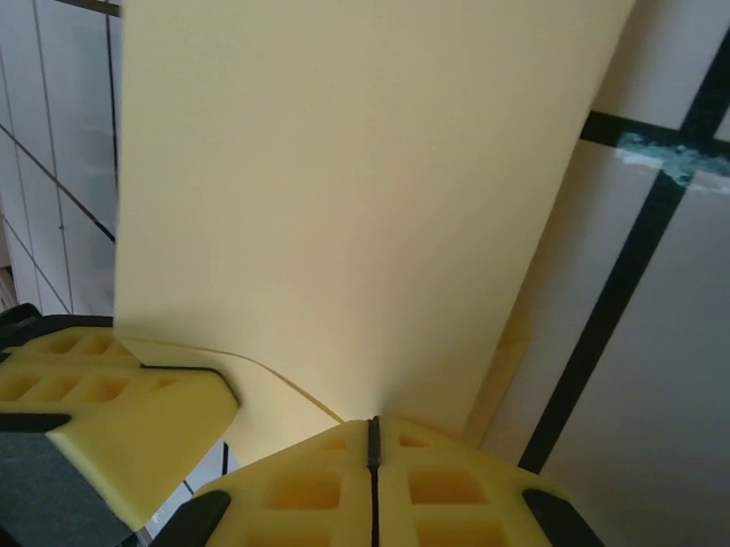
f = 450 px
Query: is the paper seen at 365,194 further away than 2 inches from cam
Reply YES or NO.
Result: YES
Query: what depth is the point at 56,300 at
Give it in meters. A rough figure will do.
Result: 0.35
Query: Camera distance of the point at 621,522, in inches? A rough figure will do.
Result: 3
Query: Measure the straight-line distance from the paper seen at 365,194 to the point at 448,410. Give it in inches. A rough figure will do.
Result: 2
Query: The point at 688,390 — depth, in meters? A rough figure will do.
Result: 0.06
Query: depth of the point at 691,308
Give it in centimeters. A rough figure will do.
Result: 6
